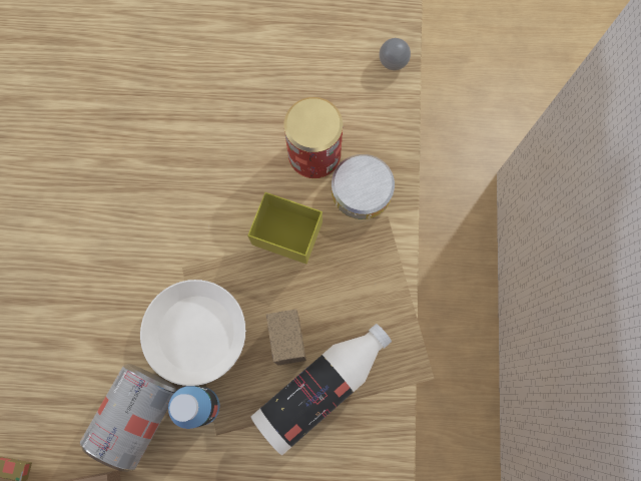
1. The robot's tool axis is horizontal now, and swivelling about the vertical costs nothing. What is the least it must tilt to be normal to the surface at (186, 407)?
approx. 90 deg
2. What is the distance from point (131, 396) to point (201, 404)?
approx. 88 mm
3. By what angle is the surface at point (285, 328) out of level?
approx. 0 deg
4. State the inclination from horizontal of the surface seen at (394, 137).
approx. 0 deg
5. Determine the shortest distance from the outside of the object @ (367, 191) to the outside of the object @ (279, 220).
approx. 28 mm
